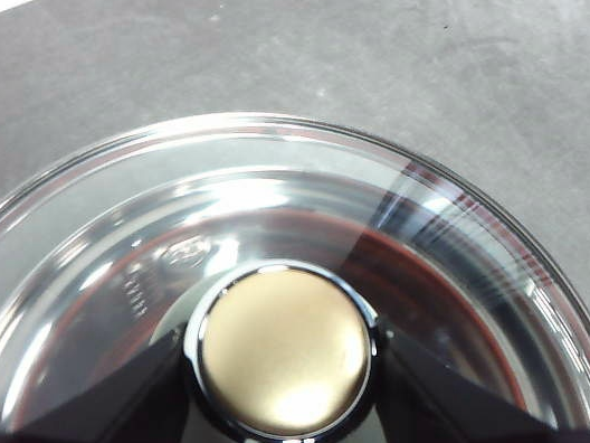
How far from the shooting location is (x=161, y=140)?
0.202 meters

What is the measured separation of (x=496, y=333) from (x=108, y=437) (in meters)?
0.151

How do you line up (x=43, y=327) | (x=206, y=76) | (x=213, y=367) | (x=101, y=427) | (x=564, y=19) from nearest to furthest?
1. (x=101, y=427)
2. (x=213, y=367)
3. (x=43, y=327)
4. (x=206, y=76)
5. (x=564, y=19)

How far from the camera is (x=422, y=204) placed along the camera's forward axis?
0.197 metres

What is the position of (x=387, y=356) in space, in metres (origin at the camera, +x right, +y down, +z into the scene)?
(0.019, 0.028, 0.105)

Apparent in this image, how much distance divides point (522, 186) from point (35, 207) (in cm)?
40.2

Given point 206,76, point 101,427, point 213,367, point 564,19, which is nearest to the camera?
point 101,427

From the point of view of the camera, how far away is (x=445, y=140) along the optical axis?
0.478 metres

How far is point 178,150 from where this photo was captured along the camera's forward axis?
20.2cm

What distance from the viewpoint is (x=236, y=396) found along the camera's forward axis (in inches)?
3.97

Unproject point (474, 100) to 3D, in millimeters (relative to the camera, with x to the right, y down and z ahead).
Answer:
(177, -120, 512)

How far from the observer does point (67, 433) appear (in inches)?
2.86

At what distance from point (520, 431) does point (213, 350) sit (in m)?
0.060

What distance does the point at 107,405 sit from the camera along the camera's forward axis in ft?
0.270

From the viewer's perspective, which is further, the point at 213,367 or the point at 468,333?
the point at 468,333

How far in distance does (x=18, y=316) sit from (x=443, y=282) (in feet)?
0.494

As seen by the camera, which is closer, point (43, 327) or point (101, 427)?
point (101, 427)

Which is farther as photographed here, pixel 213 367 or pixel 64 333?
pixel 64 333

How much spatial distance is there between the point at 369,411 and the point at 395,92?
460 mm

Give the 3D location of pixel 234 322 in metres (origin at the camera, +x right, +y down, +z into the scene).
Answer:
(-0.013, 0.022, 0.111)

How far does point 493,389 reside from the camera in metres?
0.170

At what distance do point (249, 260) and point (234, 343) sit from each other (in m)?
0.086

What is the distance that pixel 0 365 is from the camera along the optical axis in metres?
0.168
